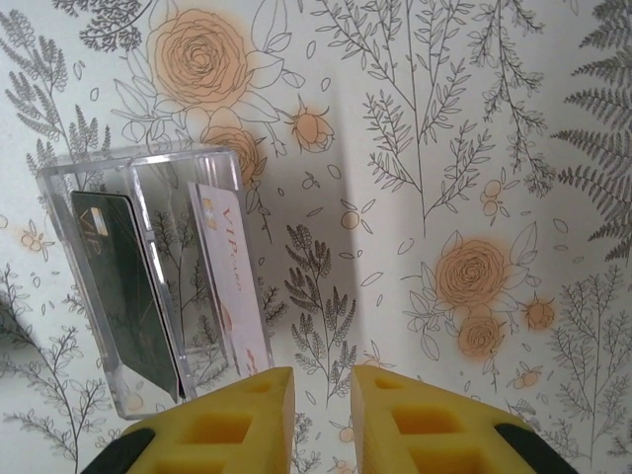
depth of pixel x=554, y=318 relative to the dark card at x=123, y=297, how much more Pixel x=554, y=318 is farther by 3.1 inches.
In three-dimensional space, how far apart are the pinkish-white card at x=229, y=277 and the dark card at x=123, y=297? ~1.9 inches
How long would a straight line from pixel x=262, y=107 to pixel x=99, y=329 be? Estimated: 5.3 inches.
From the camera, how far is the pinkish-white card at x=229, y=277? The depth is 5.6 inches.
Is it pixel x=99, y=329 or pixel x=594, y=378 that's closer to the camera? Pixel x=99, y=329 is the nearer one.
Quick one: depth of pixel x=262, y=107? Estimated at 6.8 inches.
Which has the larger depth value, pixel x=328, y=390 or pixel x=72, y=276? The more distant is pixel x=328, y=390.
